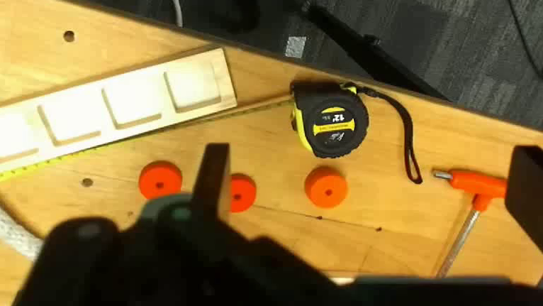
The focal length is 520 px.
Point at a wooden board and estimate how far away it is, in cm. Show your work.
Pixel: (36, 128)
Endpoints: (86, 82), (103, 143)
Size in pixels = √((103 − 86)² + (143 − 82)²) = 63 px
Actual size ≈ 5.3 cm
Depth = focal length × actual size / size in pixels = 520 × 5.3 / 63 = 43.7 cm
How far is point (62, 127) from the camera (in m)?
0.42
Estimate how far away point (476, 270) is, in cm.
56.9
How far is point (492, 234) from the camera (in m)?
0.55
